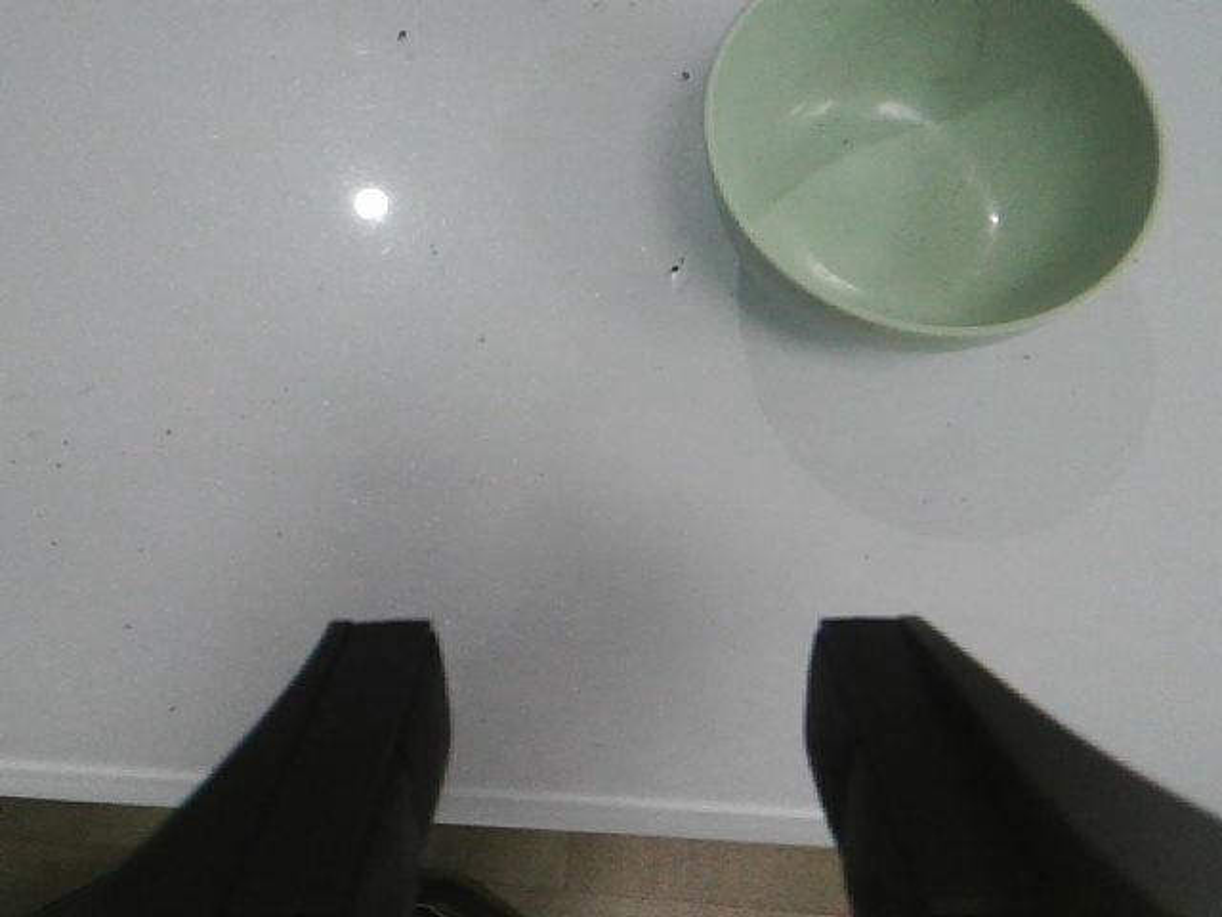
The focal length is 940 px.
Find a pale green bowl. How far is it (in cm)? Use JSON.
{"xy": [940, 163], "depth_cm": 33.5}
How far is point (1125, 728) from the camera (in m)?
0.283
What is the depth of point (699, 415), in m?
0.311
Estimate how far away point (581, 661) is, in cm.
28.7
